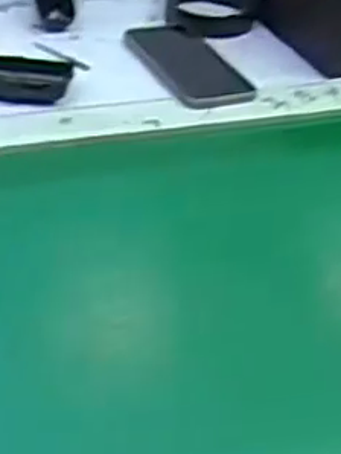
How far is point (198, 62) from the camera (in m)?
0.913
